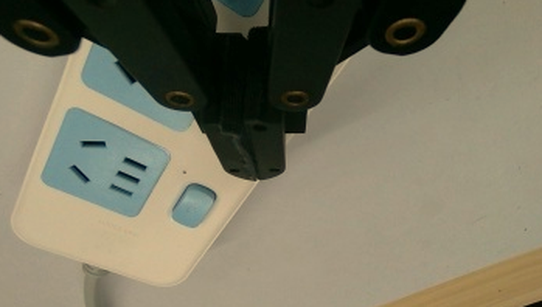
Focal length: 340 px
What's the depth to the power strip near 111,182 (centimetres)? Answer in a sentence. That's 11.7 centimetres.
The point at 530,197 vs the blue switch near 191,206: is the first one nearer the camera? no
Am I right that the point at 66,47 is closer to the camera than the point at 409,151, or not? yes
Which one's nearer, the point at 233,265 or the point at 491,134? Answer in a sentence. The closer one is the point at 491,134.
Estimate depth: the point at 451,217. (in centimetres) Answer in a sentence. It's roughly 17.6 centimetres from the lens.
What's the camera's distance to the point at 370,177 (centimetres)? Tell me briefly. Approximately 16.0 centimetres.
